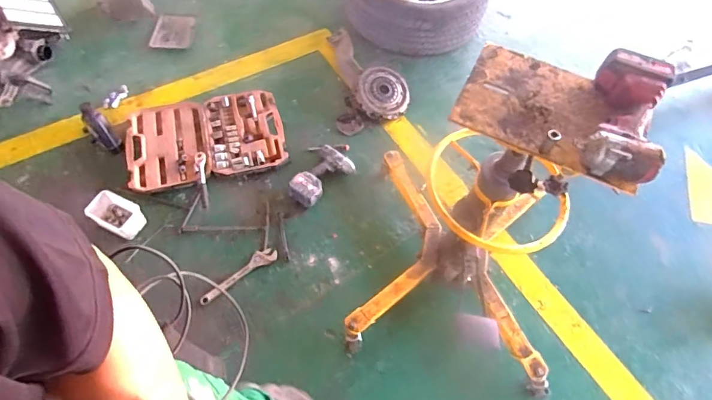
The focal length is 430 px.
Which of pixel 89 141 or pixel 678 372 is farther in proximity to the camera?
pixel 89 141

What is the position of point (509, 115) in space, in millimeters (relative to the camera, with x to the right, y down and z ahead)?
(292, -162, 812)

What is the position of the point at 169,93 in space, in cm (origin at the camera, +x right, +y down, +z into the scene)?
(-75.8, -43.3, 173.5)

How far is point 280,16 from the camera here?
6.533 feet

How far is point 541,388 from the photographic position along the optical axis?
4.115 feet

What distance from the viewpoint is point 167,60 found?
1854 millimetres

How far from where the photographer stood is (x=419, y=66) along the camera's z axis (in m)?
1.881

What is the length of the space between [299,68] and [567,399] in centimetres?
157.4

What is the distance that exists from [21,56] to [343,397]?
177.9 cm

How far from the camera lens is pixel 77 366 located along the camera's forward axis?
0.291m

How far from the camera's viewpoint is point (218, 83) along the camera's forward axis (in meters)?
1.783

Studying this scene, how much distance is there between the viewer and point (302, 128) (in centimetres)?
174.4

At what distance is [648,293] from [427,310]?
727 millimetres

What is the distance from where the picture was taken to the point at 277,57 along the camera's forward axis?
6.222 feet

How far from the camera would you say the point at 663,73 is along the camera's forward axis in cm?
79.0

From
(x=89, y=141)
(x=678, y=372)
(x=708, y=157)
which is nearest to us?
(x=678, y=372)

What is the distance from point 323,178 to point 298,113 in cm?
33.3

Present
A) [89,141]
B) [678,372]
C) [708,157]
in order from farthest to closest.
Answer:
1. [708,157]
2. [89,141]
3. [678,372]

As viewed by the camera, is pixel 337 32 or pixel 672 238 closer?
pixel 672 238

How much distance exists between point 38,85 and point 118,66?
30.3 centimetres

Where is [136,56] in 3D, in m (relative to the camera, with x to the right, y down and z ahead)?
(-0.946, -0.618, 1.836)

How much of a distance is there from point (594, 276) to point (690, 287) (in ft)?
1.146

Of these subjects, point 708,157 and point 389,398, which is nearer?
point 389,398
